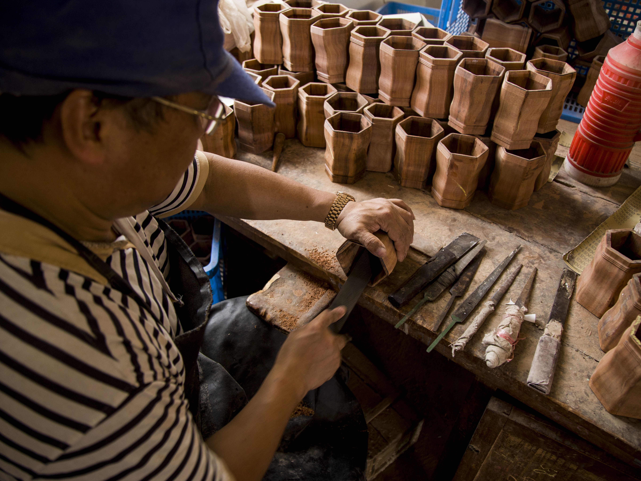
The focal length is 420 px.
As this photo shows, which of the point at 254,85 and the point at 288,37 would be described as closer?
the point at 254,85

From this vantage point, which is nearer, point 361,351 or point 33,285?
point 33,285

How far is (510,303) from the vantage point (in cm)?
165

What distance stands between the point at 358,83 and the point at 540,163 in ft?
3.52

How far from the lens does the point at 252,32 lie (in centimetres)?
289

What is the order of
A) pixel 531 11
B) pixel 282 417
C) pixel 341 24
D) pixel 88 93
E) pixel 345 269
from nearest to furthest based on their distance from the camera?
1. pixel 88 93
2. pixel 282 417
3. pixel 345 269
4. pixel 341 24
5. pixel 531 11

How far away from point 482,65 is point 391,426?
6.89ft

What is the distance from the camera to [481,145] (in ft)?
6.67

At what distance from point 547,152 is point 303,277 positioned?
1.36 metres

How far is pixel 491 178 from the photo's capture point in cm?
219

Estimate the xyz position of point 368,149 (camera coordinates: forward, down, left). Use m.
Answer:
(2.33, -0.50, -0.27)

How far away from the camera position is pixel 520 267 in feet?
5.97

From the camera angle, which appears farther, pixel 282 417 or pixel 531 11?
pixel 531 11

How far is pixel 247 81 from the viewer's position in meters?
0.96

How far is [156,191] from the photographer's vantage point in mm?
928

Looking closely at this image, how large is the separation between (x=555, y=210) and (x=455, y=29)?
2279 mm

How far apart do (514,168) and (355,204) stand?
0.83 m

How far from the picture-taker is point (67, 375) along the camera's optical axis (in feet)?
2.50

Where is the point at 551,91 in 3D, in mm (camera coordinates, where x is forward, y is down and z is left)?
(1875, -668, -1035)

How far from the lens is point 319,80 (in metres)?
2.63

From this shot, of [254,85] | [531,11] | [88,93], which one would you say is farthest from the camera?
[531,11]

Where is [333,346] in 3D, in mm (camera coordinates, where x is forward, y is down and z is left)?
(1408, 355, -44)

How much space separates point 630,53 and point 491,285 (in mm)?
1299
